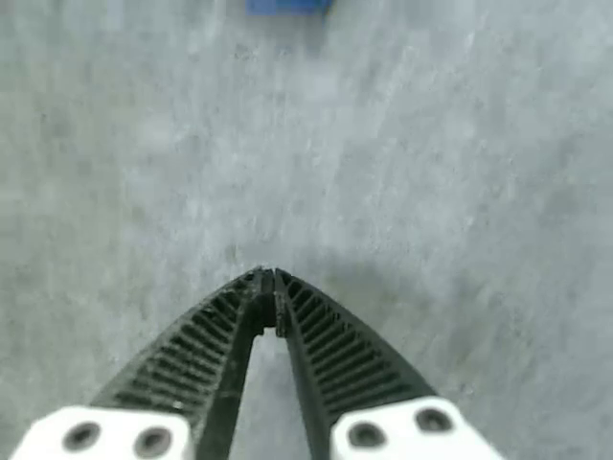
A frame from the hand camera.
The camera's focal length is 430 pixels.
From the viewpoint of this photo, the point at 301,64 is 171 mm away.
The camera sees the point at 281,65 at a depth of 172 mm.
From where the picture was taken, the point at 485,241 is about 161 mm away.
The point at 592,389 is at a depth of 153 mm.
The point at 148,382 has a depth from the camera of 88 mm.
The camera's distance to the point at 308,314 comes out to 117 mm.
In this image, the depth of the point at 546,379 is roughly 155 mm.
